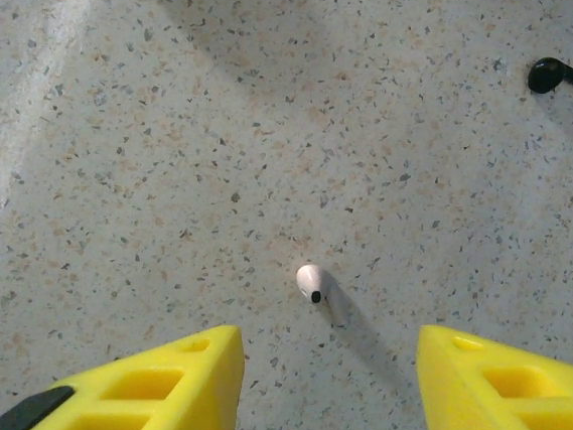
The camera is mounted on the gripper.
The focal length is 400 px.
(1) In a mirrored copy of the camera image, which side of the black earbud at 554,75 would the whitish earbud at 314,285 appear on: right or left?
Solution: Right.
(2) Rotate the picture 90 degrees clockwise. Does the whitish earbud at 314,285 end up below or above the black earbud at 554,75?
Solution: Above.
